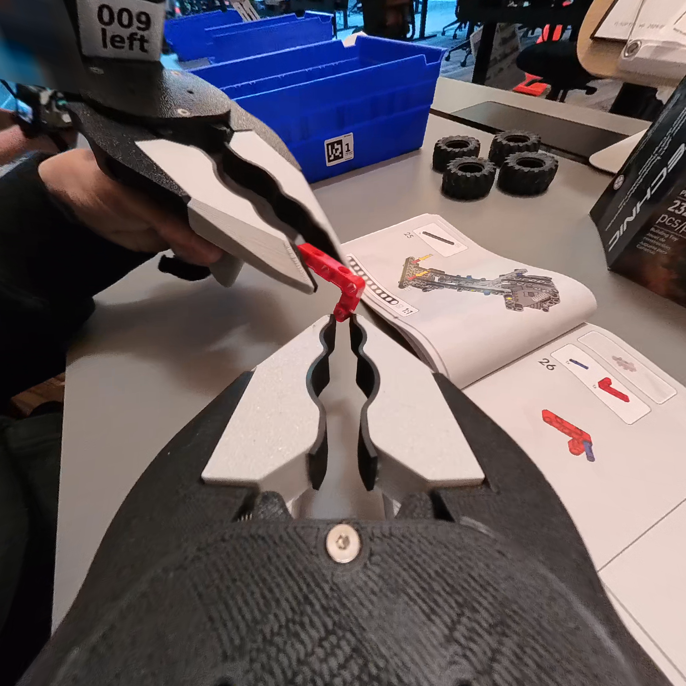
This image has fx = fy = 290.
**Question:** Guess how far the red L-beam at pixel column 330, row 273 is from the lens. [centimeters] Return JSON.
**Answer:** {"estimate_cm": 13.6}

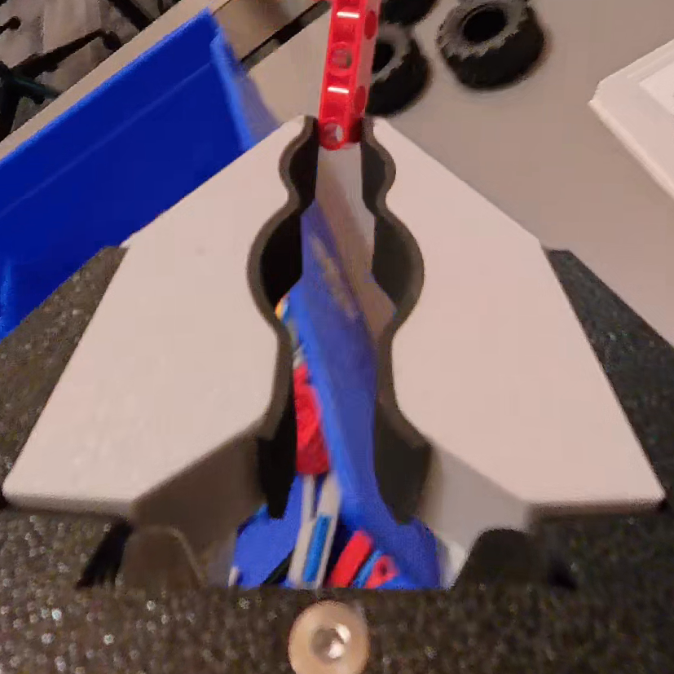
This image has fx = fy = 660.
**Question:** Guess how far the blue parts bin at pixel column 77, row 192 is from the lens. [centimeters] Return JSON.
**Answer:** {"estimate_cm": 39.3}

